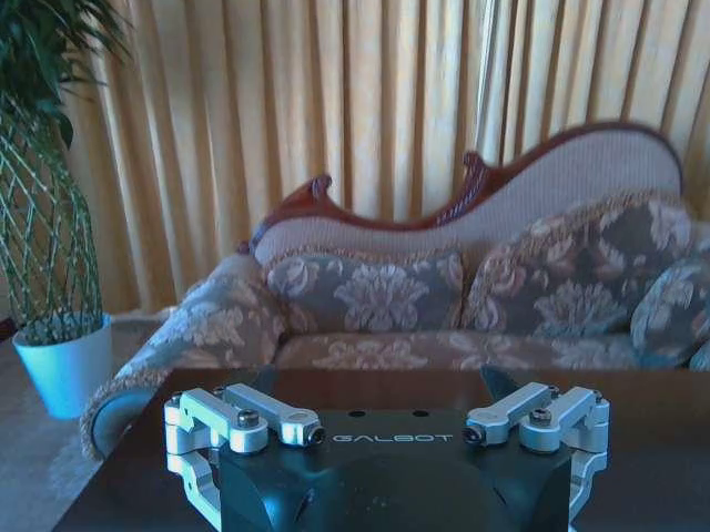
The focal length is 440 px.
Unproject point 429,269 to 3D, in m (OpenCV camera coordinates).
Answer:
(0.251, -0.007, 1.508)

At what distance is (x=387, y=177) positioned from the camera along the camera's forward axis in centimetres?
217.3

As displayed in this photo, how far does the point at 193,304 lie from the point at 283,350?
32.1 centimetres

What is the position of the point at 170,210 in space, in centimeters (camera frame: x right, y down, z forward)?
(-95.1, -31.6, 221.7)

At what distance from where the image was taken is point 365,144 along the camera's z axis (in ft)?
6.921

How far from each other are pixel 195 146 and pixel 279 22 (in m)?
0.699

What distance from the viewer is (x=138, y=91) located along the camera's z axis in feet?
6.701

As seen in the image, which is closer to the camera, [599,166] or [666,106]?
[599,166]

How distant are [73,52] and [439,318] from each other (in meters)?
1.625

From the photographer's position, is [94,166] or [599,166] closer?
[599,166]

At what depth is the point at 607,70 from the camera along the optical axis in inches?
79.78

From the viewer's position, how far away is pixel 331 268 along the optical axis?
1478 mm

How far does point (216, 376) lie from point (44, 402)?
5.381 ft

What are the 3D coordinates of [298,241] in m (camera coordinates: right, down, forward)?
(-0.211, -0.113, 1.597)

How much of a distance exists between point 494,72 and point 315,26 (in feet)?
2.756

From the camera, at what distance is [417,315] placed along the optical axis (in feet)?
4.869

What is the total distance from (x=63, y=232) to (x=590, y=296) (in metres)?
1.872

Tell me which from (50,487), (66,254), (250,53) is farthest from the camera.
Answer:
(250,53)

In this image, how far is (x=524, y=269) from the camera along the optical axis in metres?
1.438

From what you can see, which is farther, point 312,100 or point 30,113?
point 312,100

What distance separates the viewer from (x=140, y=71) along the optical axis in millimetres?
2014

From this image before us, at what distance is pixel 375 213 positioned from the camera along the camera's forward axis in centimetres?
221.5

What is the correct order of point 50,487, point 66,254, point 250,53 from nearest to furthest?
point 50,487 < point 66,254 < point 250,53
